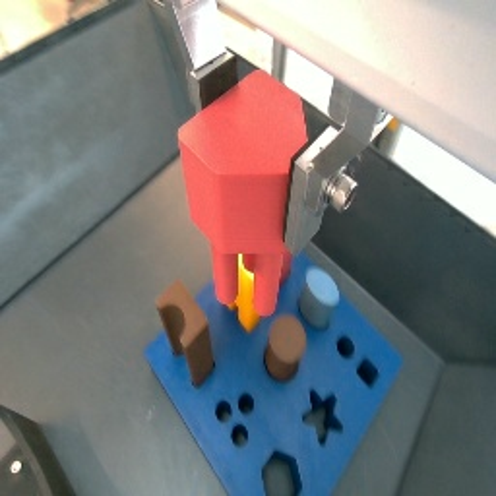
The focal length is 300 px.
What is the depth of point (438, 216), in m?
0.35
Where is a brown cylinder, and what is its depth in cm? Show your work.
Pixel: (287, 345)
Endpoints: (269, 344), (303, 352)
Size in the image = sqrt((303 - 269)**2 + (352 - 344)**2) = 35 px
Physical size ~ 3.7 cm
Distance from the camera = focal length * physical size / size in the image = 300 * 3.7 / 35 = 31.7 cm
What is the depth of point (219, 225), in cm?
13.2
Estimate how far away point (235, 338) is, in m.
0.38
